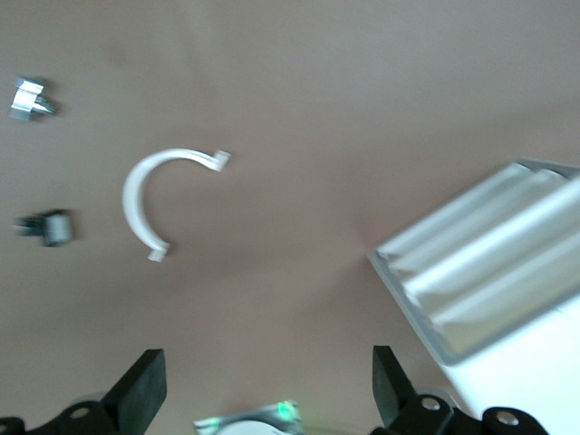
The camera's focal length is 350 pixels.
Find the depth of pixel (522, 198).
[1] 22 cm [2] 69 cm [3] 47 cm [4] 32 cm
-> 3
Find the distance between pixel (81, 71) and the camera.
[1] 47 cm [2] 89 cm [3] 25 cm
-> 1
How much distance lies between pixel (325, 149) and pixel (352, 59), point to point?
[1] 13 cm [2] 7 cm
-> 1
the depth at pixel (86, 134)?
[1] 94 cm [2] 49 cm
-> 2
